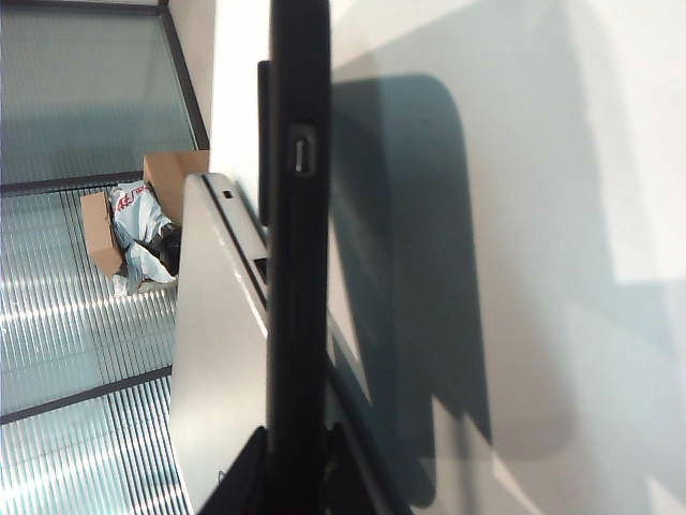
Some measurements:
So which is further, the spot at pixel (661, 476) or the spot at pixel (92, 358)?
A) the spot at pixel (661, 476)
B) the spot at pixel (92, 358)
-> B) the spot at pixel (92, 358)
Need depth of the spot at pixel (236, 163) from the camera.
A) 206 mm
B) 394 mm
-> A) 206 mm
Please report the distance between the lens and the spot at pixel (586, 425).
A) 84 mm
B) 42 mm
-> A) 84 mm
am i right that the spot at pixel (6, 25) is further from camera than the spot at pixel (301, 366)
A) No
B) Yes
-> B) Yes
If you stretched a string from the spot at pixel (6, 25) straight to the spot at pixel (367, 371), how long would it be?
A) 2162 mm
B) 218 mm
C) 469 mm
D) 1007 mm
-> A) 2162 mm
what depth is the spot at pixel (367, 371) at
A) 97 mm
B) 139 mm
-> B) 139 mm
